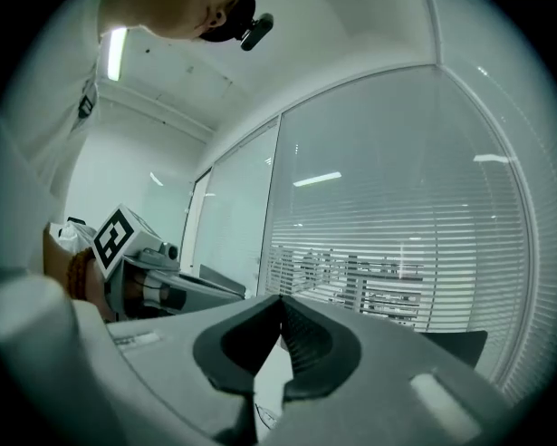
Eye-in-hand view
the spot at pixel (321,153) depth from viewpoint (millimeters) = 677
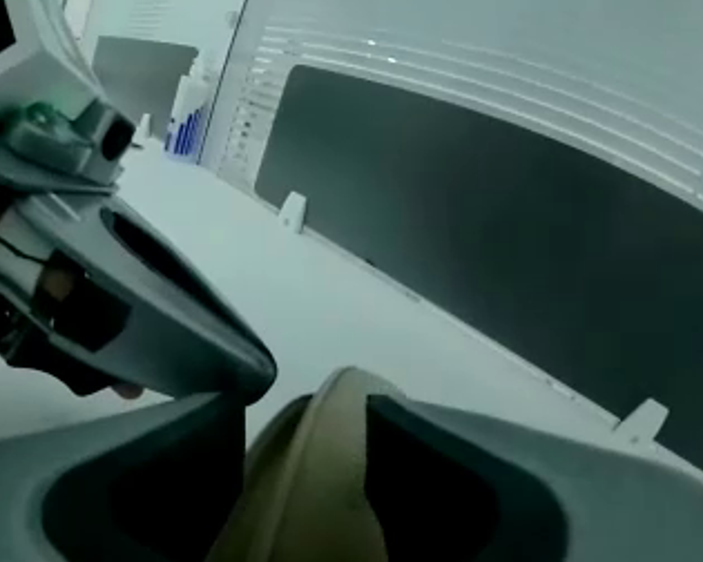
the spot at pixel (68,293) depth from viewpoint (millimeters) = 91
